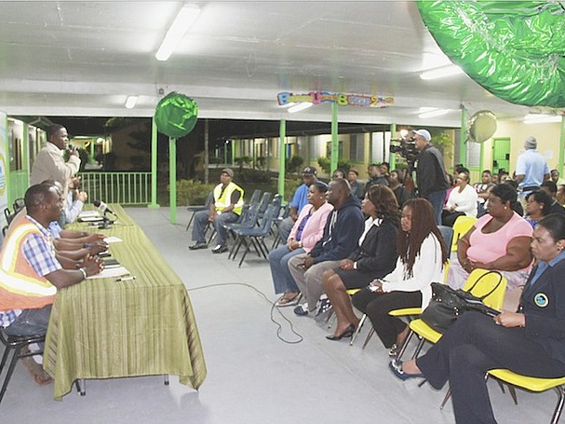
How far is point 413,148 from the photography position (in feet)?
21.4

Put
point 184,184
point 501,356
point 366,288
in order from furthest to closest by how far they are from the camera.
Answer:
point 184,184, point 366,288, point 501,356

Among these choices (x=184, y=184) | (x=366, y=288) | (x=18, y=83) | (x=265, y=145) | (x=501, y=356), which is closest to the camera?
(x=501, y=356)

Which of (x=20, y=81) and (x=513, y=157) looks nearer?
(x=20, y=81)

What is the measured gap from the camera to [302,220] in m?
5.42

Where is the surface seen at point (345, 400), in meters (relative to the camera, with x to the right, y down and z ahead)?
(0.37, 1.11, 3.15)

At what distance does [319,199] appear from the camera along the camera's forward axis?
5.04 meters

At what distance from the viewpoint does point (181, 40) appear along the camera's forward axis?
19.4 feet

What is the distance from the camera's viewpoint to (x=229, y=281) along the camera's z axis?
234 inches

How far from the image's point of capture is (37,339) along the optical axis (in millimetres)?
3089

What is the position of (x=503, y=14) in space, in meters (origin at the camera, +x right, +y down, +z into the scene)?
(0.80, -0.72, 1.95)

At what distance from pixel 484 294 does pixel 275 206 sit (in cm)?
441

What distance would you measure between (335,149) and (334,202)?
20.5ft

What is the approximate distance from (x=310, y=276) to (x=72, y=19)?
3.22 meters

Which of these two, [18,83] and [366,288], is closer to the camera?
[366,288]

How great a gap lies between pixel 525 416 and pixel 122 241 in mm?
3206

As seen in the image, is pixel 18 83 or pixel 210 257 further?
pixel 18 83

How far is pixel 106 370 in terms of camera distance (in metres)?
3.00

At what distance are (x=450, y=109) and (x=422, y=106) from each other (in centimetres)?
115

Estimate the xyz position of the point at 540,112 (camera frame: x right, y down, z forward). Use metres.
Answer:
(5.88, -2.27, 12.26)

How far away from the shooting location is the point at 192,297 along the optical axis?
529cm

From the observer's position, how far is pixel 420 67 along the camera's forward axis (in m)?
7.53

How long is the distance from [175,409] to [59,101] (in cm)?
1067
